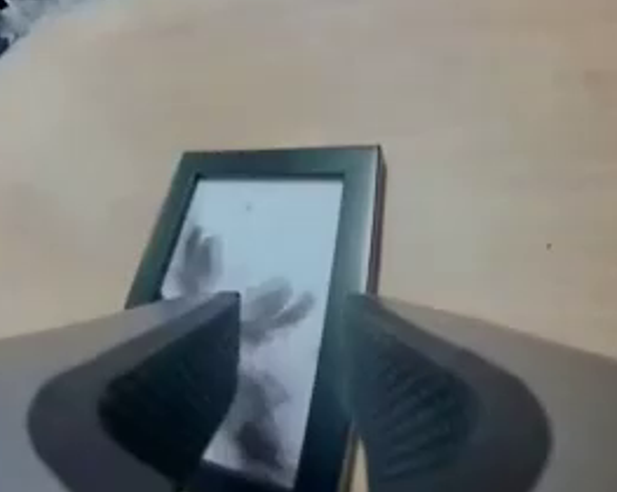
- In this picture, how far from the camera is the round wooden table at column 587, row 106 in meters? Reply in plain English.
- Looks like 0.149 m.
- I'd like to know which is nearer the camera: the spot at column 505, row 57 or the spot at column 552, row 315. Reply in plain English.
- The spot at column 552, row 315 is the nearer one.
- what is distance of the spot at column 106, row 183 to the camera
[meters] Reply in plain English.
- Approximately 0.244 m.
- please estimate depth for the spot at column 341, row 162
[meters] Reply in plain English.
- 0.182 m, roughly.
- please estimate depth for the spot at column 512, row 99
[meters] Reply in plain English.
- 0.165 m from the camera.
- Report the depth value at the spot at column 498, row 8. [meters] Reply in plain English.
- Depth: 0.180 m.
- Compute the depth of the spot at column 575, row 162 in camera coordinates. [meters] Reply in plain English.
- It's roughly 0.147 m from the lens.
